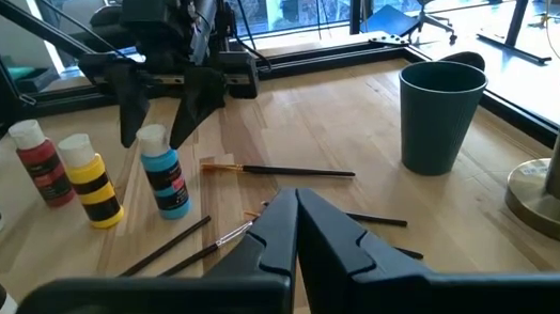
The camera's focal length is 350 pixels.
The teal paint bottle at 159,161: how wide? 3.2 centimetres
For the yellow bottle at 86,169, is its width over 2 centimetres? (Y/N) Y
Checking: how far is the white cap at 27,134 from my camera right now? 35.1 centimetres
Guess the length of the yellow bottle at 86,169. 10.2 centimetres
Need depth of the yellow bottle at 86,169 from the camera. 32.2 centimetres
